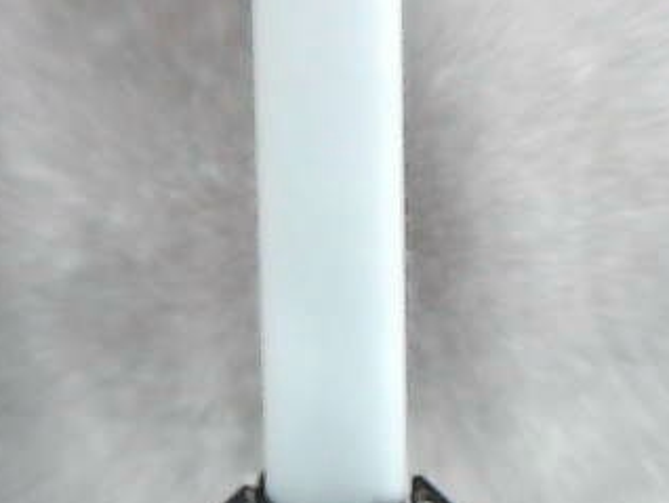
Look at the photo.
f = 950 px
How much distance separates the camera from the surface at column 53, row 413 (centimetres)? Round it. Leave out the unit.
19
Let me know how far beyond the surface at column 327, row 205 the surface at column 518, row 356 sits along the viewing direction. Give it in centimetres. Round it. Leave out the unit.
8
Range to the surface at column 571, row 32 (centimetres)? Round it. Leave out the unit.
21
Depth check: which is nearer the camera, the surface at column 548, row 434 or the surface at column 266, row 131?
surface at column 266, row 131
